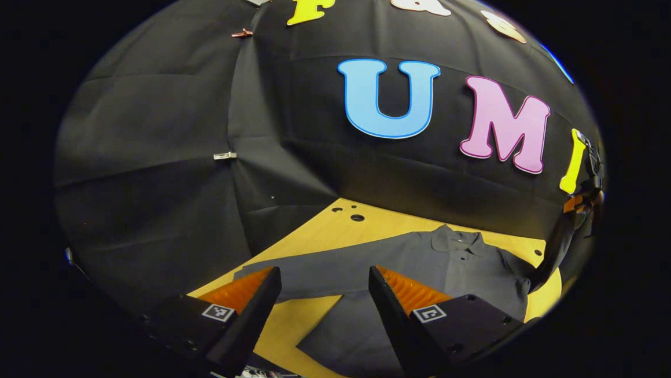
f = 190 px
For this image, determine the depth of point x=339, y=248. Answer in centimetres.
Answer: around 48.5 centimetres
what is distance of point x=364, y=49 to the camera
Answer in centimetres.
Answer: around 44.4 centimetres
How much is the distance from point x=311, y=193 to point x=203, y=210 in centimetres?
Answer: around 48.0 centimetres
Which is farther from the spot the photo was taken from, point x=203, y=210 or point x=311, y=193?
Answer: point x=311, y=193
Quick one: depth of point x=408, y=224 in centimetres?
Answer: around 61.4 centimetres
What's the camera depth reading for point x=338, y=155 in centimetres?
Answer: around 70.0 centimetres
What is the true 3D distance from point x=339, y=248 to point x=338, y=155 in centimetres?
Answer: around 39.4 centimetres
